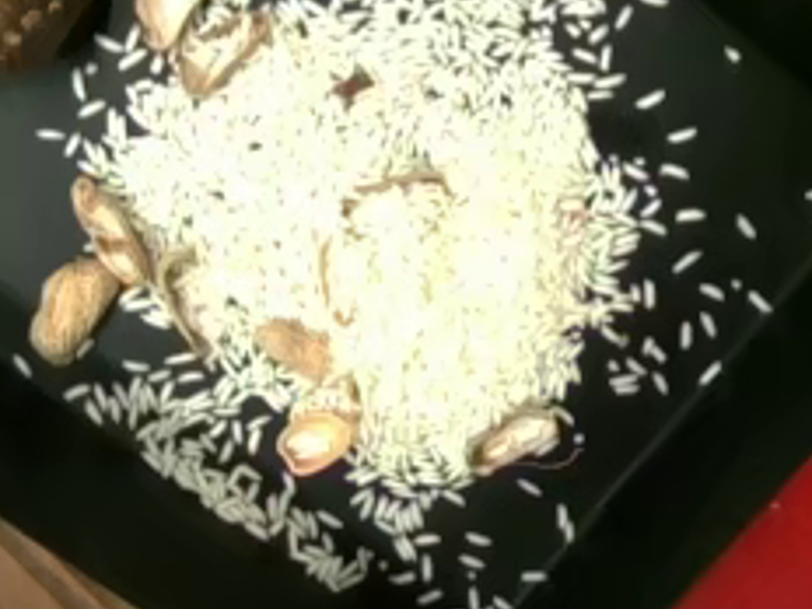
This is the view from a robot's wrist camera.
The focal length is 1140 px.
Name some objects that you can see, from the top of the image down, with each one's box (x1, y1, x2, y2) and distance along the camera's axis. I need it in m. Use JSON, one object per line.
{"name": "brown nut shell", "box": [175, 10, 273, 102], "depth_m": 0.250}
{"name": "brown nut shell", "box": [70, 175, 154, 287], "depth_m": 0.257}
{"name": "brown nut shell", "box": [154, 252, 214, 357], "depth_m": 0.259}
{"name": "brown nut shell", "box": [28, 259, 119, 368], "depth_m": 0.257}
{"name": "brown nut shell", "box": [256, 318, 332, 382], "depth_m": 0.261}
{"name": "brown nut shell", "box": [472, 410, 564, 476], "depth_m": 0.273}
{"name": "brown nut shell", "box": [280, 410, 357, 476], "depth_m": 0.270}

